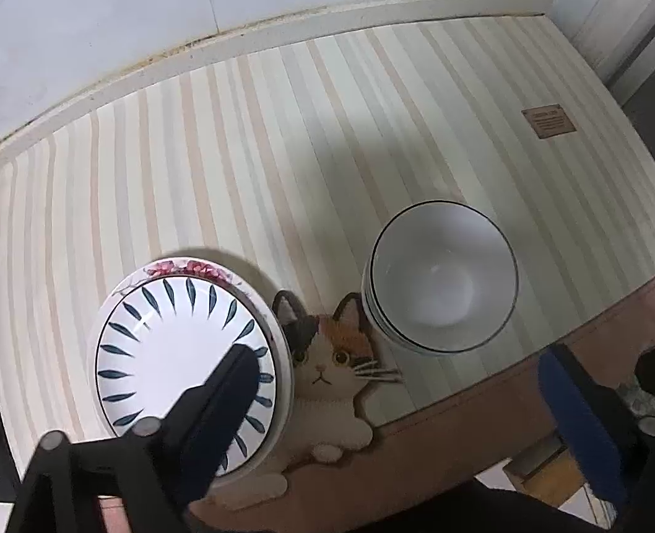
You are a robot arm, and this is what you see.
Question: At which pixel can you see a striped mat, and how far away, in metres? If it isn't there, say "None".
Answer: [246, 166], 0.411 m

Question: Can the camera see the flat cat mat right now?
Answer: yes

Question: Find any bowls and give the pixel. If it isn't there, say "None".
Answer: [444, 278]

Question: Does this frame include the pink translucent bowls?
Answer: no

